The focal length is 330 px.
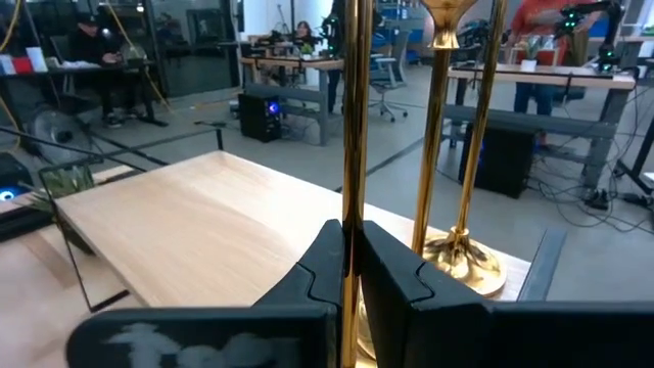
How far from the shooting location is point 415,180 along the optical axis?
2.745 meters

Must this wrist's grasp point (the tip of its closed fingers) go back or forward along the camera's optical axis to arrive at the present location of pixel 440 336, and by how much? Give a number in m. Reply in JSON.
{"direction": "back", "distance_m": 0.059}

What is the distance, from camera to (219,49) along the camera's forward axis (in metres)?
5.055

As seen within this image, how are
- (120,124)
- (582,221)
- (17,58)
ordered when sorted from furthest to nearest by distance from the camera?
(120,124)
(17,58)
(582,221)

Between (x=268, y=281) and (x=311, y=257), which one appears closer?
(x=311, y=257)

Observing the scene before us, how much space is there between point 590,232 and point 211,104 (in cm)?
475.0

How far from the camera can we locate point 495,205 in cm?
232.9

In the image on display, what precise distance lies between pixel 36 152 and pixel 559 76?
4.068 metres

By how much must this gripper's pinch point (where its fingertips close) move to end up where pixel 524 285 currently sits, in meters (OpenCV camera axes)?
(0.095, 0.036, 0.065)

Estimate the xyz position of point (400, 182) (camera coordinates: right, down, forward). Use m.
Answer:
(0.609, 0.005, 2.707)

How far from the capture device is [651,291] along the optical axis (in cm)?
156.6

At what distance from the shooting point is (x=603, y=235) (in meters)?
1.977

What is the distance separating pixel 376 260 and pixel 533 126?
8.908 feet

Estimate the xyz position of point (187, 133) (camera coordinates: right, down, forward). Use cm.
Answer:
(-156.3, -55.0, 377.5)

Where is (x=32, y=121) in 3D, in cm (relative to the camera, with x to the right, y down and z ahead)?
(-238.9, -49.4, 268.7)

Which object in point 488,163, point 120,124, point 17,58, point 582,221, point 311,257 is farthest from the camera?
point 120,124

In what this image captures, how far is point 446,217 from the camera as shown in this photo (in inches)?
86.92

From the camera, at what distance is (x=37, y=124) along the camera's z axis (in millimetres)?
2694

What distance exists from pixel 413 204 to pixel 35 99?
370.3 cm

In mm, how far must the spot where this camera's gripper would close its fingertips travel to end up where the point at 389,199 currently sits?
2377

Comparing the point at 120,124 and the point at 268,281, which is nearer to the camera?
the point at 268,281

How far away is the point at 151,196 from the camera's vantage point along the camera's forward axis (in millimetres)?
337

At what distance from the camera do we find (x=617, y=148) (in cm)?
269.6

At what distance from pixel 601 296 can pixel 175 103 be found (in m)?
5.069

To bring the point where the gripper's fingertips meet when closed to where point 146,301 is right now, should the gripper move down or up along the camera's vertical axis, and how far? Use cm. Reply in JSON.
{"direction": "down", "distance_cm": 5.6}

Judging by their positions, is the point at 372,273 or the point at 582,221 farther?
the point at 582,221

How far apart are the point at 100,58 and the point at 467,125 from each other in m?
3.916
